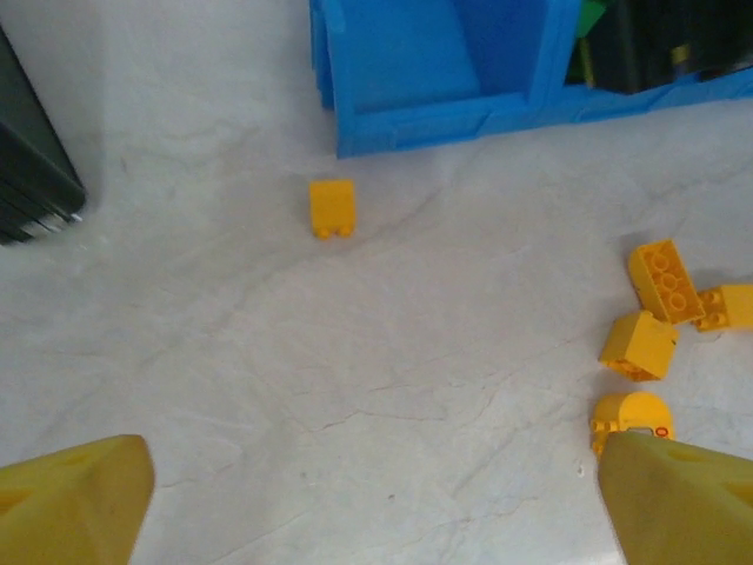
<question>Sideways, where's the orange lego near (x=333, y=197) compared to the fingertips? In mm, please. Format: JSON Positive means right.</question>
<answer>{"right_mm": -26}</answer>
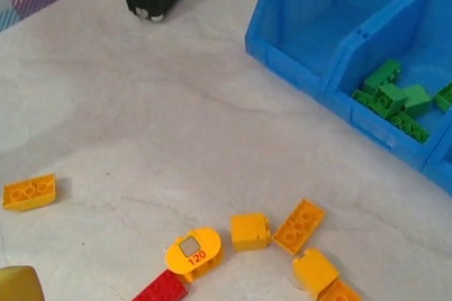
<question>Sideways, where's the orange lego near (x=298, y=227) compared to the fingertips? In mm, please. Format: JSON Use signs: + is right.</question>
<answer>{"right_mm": 50}</answer>
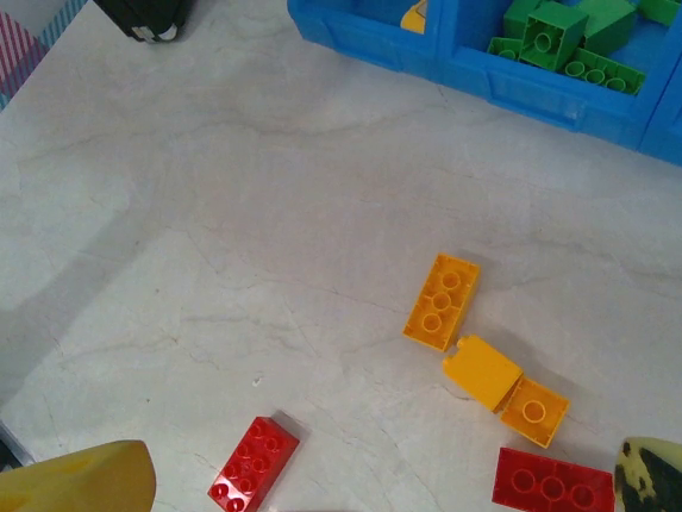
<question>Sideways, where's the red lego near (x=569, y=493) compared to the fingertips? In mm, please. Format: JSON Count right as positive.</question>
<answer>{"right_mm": 108}</answer>
